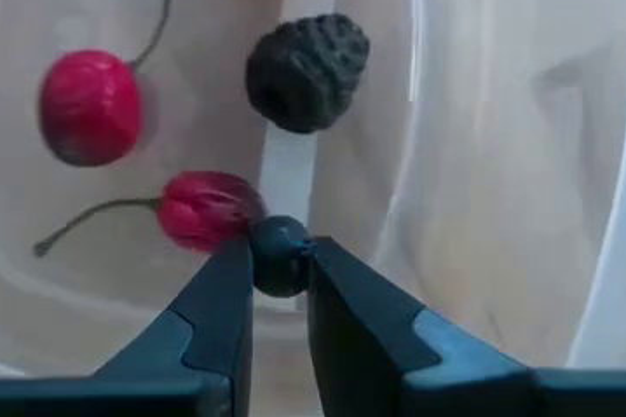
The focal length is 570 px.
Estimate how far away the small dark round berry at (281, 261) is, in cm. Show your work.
Actual span ≈ 1.6 cm
Edges: (281, 217), (281, 297)
Span in the image = 297 - 217 = 80 px
Depth = focal length · actual span / span in the image = 570 · 1.6 / 80 = 11.4 cm
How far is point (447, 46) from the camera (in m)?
0.139
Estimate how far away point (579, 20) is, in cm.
14.0
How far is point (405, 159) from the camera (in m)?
0.140
